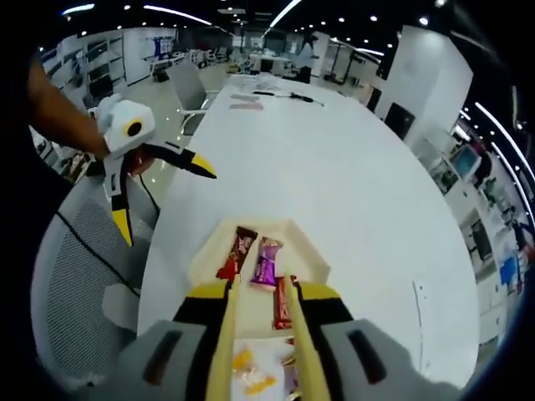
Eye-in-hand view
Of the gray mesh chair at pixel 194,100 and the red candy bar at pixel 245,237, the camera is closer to the red candy bar.
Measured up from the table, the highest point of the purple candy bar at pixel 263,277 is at 0.9 in.
